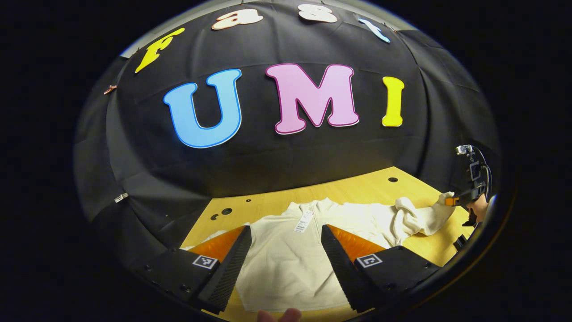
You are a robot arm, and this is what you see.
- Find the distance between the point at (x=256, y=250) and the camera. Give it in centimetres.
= 34.8
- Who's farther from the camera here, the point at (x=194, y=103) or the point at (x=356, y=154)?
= point at (x=356, y=154)
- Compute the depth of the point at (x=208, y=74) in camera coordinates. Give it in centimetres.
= 37.1
